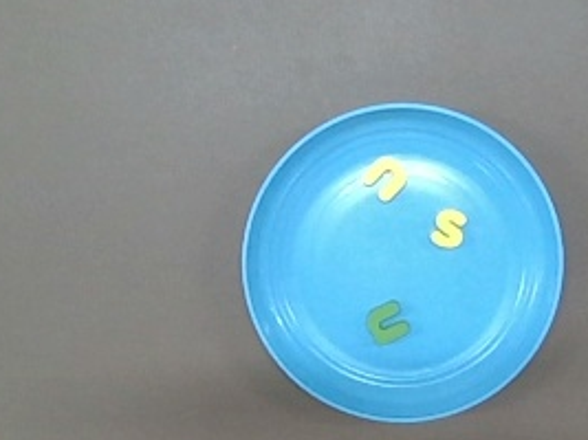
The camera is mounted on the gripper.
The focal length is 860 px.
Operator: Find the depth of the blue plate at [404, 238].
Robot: 54.1 cm
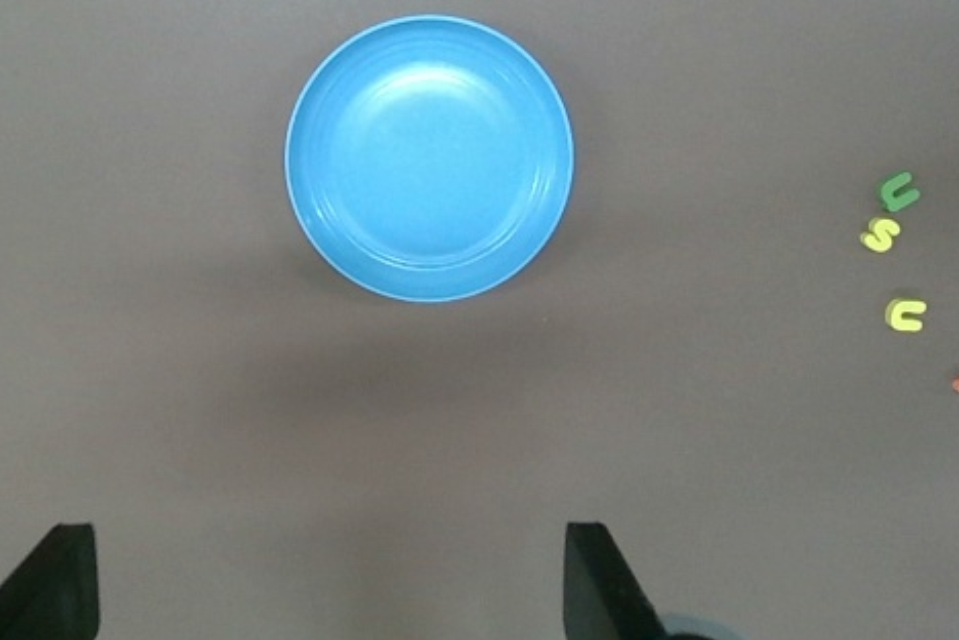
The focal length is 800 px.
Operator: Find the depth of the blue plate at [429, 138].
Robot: 56.0 cm
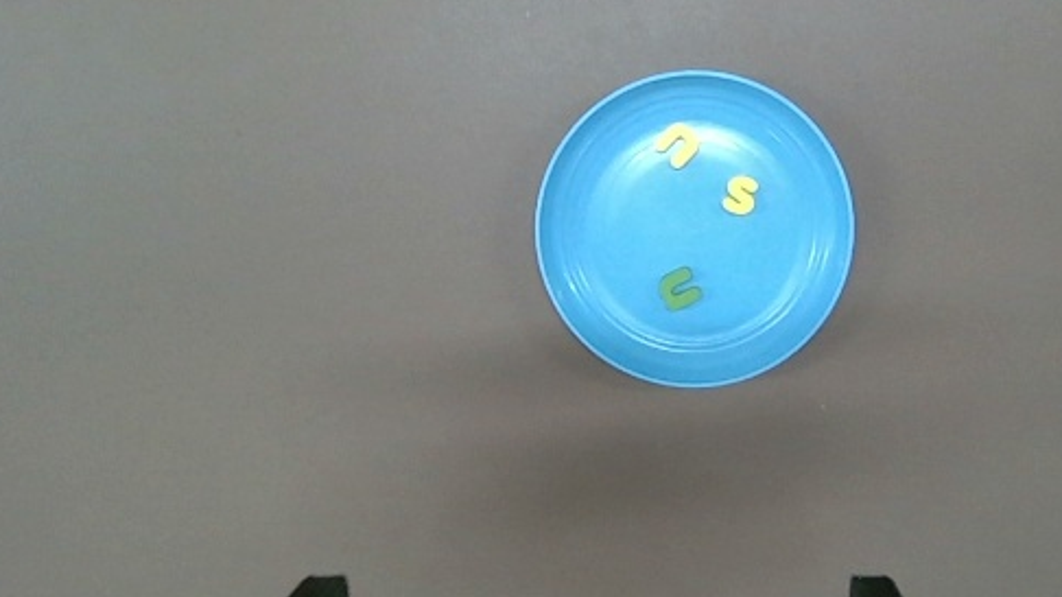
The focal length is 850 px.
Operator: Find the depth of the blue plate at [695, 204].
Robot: 54.1 cm
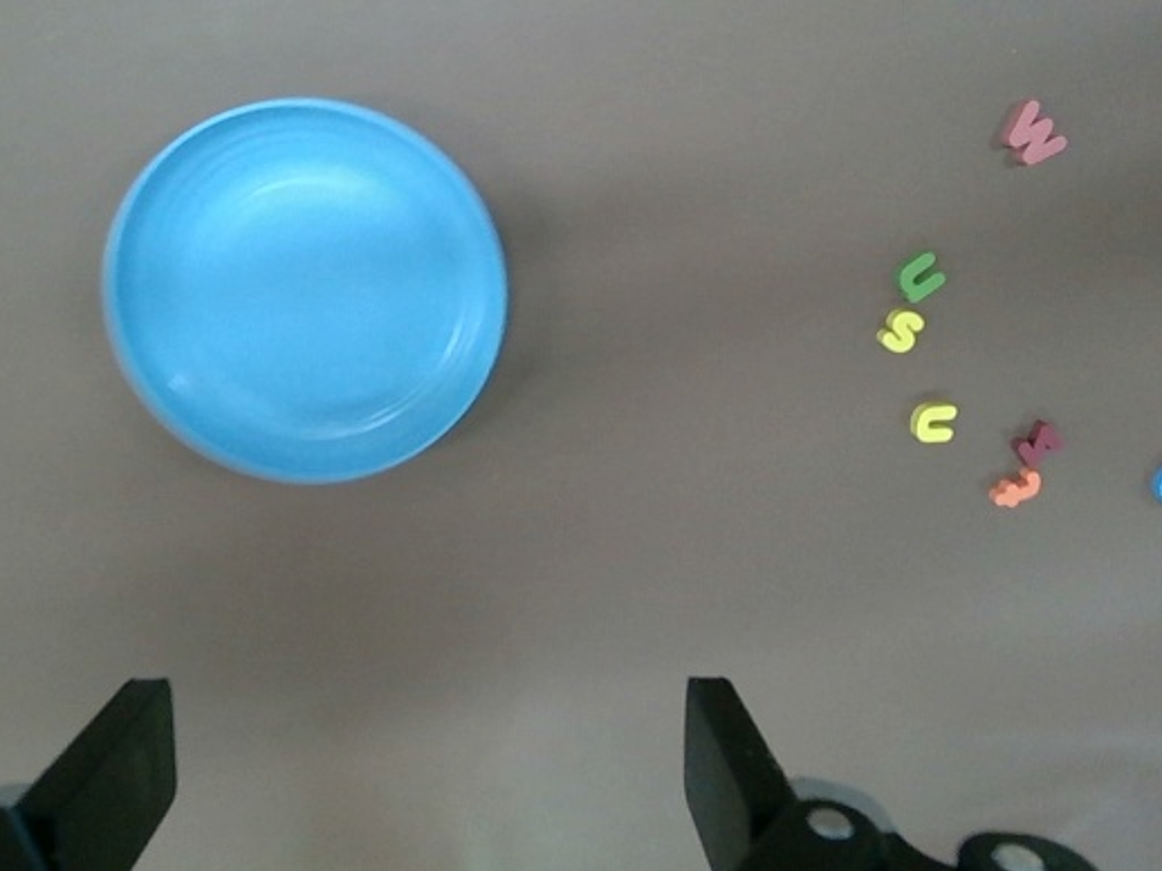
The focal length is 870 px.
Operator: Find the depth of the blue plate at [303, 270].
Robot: 45.0 cm
